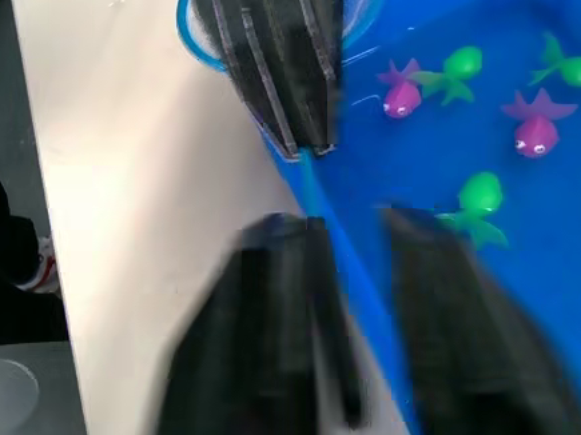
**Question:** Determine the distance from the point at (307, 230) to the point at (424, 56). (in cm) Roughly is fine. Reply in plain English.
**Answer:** The point at (307, 230) and the point at (424, 56) sit about 22 centimeters from each other.

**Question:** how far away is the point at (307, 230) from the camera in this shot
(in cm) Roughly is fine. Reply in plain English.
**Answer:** The point at (307, 230) appears at a camera distance of 8 centimeters.

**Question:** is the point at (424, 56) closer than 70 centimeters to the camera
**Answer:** Yes

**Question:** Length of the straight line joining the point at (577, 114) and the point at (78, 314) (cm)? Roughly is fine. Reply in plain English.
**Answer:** The straight-line distance between the point at (577, 114) and the point at (78, 314) is 27 centimeters.

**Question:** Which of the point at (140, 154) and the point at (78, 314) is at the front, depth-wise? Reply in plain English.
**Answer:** Of the point at (140, 154) and the point at (78, 314), the camera is closer to the point at (78, 314).

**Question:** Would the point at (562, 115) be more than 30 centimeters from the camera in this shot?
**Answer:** No

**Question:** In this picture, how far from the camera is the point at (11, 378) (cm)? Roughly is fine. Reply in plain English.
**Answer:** The z-distance from the camera to the point at (11, 378) is 36 centimeters.

